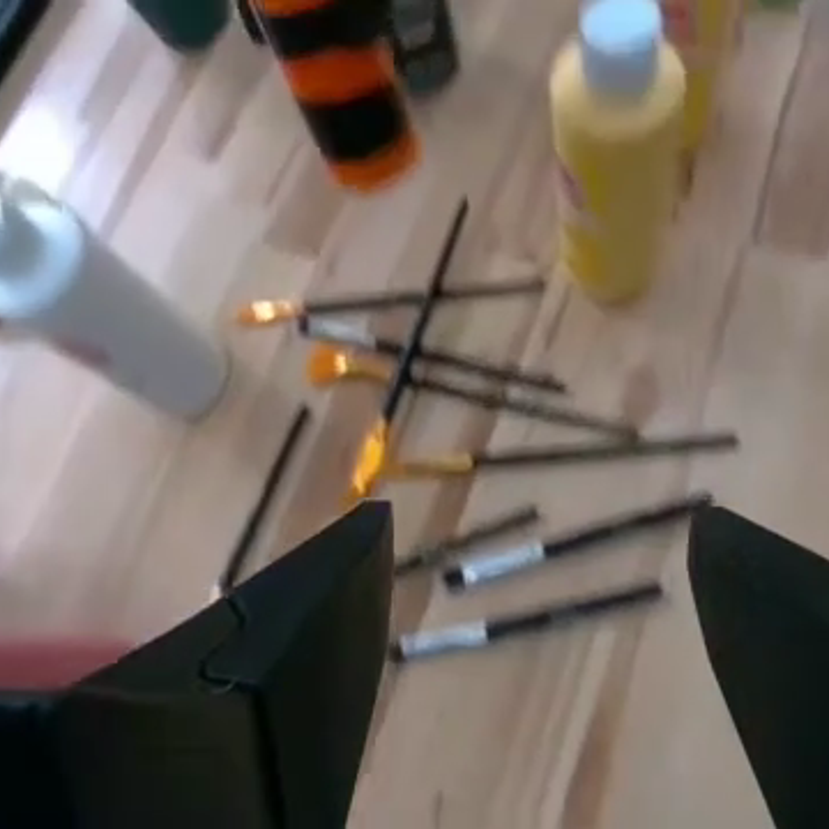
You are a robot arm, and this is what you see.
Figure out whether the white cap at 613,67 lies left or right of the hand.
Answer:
right
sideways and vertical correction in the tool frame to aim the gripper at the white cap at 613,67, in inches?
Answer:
right by 1 inch, then up by 3 inches
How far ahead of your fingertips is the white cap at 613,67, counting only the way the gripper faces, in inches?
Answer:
7 inches
